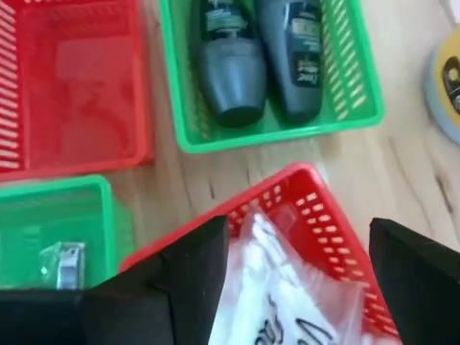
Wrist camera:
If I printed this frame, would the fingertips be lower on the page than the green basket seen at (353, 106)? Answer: Yep.
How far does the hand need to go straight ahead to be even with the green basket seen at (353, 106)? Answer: The green basket seen at (353, 106) is 4.1 inches ahead.
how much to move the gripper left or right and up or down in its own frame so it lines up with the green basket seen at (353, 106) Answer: The alignment correction needed for the green basket seen at (353, 106) in the gripper's own frame is 1.7 inches right and 1.0 inches up.
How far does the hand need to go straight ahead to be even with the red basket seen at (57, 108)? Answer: The red basket seen at (57, 108) is 4.9 inches ahead.
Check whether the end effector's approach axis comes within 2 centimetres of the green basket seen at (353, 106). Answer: Nope
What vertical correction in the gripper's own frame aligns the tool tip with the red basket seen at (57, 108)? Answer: For the arm to point straight at the red basket seen at (57, 108), its up/down shift in gripper coordinates is 0.9 inches up.
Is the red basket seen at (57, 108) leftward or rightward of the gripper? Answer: Left!
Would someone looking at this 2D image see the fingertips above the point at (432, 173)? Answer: Nope.
